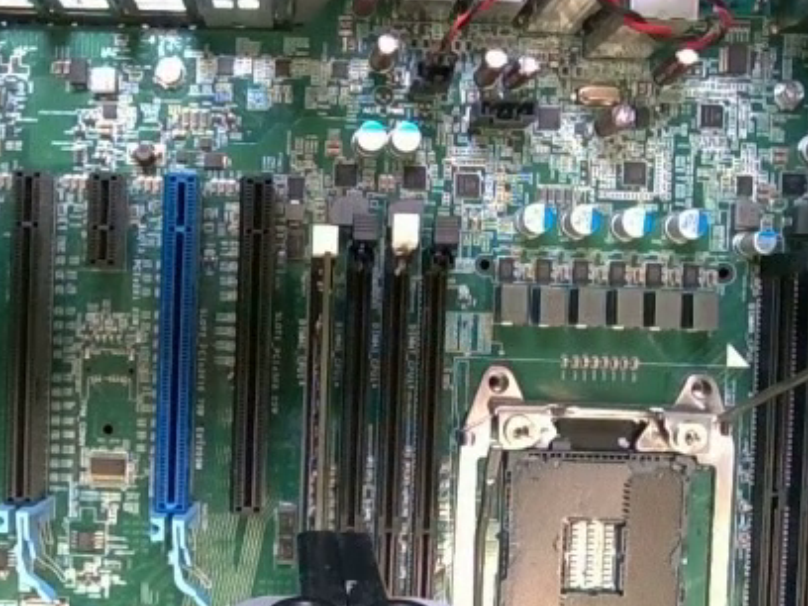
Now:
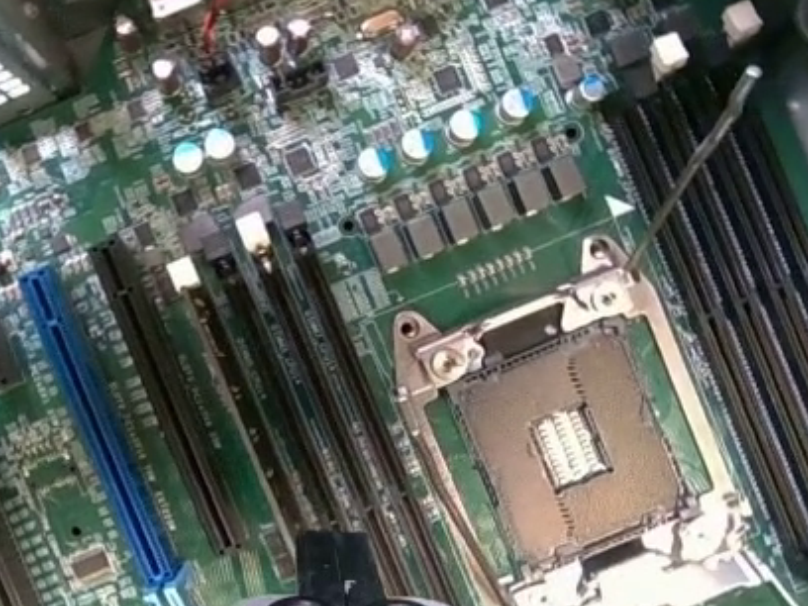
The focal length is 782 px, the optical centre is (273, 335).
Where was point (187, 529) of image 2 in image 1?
[211, 473]
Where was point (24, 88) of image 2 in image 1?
[255, 3]
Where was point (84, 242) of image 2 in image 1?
[237, 169]
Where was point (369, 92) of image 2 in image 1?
[559, 152]
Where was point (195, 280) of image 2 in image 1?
[332, 250]
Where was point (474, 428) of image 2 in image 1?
[515, 500]
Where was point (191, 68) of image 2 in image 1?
[407, 55]
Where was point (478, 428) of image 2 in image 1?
[519, 501]
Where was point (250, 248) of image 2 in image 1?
[393, 245]
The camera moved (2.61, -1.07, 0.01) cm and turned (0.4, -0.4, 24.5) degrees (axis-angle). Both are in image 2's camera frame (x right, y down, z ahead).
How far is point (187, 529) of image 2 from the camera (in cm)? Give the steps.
In image 1: (211, 473)
Lens distortion: small
Without the rotation = (211, 473) rotated by (-0.4, 0.4, -24.5) degrees = (280, 491)
Shift in x = 280 - 187 = 93 px
Pixels from centre = 280 - 273 = 7 px
Depth = (focal length * move right - pixels from centre * move ahead) / shift = (782 * 2.61 - 7 * 0.01) / 93 = (2041.02 - 0.07) / 93 = 2040.95 / 93 = 21.9 cm
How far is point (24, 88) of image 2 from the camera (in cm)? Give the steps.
In image 1: (255, 3)
Lens distortion: small
Without the rotation = (255, 3) rotated by (-0.4, 0.4, -24.5) degrees = (126, 46)
Shift in x = 126 - 24 = 102 px
Pixels from centre = 126 - 273 = -147 px
Depth = (focal length * move right - pixels from centre * move ahead) / shift = (782 * 2.61 - (-147) * 0.01) / 102 = (2041.02 - (-1.47)) / 102 = 2042.49 / 102 = 20.0 cm
